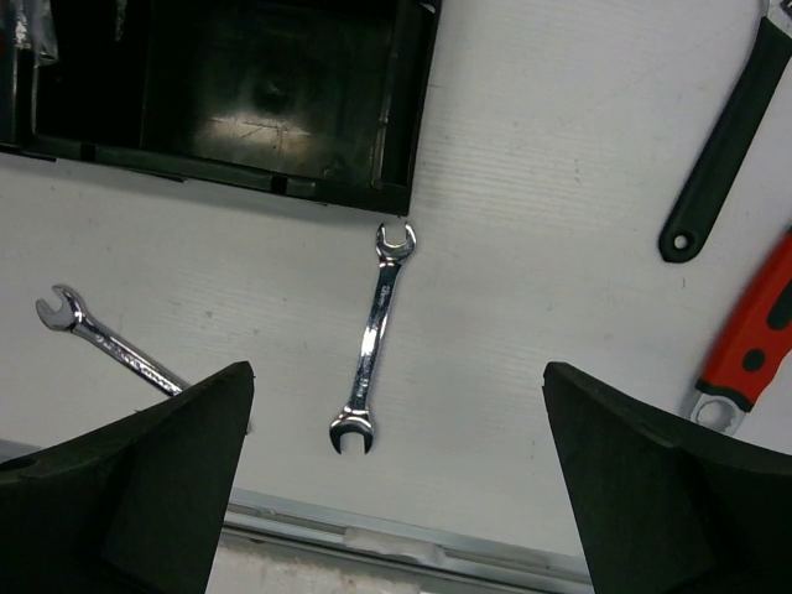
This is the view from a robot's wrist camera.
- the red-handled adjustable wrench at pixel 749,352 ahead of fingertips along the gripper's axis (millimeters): 76
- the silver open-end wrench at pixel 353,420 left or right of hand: left
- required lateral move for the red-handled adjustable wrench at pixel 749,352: right
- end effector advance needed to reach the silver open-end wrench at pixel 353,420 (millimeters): 65
